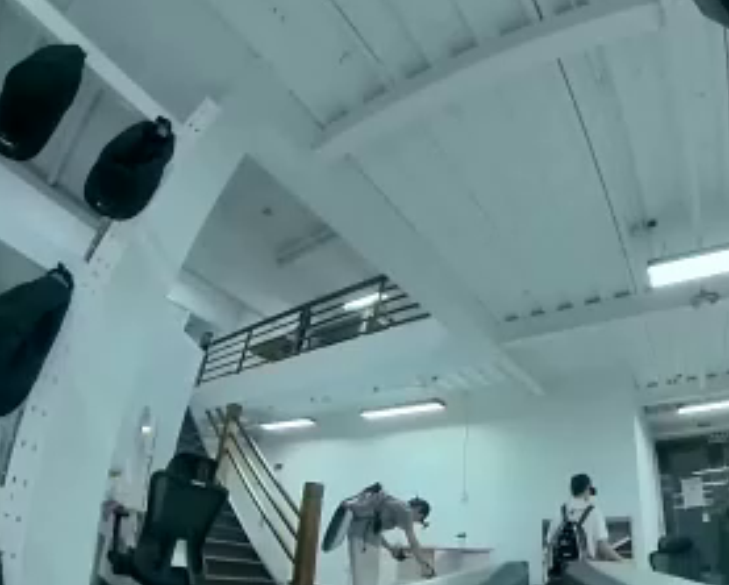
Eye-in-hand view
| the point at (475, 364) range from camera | 3.8 m |
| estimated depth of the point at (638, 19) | 1.1 m |
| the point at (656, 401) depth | 3.6 m |
